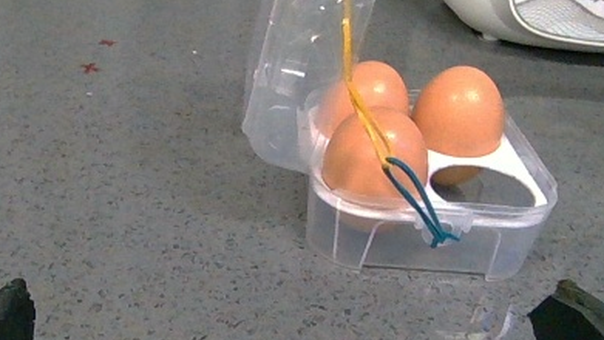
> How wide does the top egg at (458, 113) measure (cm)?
About 4.1 cm.
